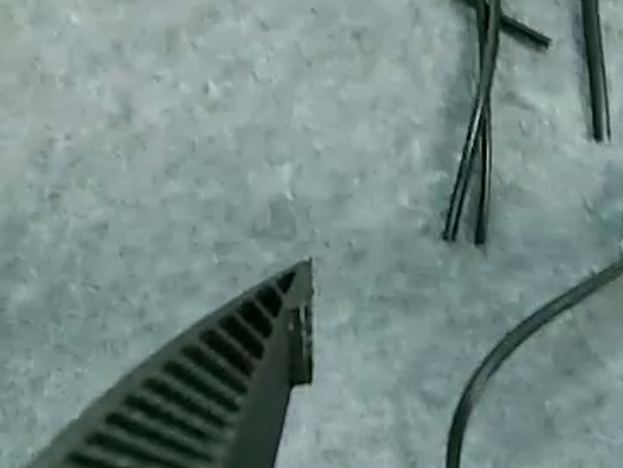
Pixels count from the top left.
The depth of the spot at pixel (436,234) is 25.6 cm.
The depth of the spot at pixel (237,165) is 27.1 cm.
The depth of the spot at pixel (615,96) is 24.7 cm.
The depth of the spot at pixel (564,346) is 24.6 cm.
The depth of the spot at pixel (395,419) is 25.6 cm.
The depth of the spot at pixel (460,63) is 25.7 cm.
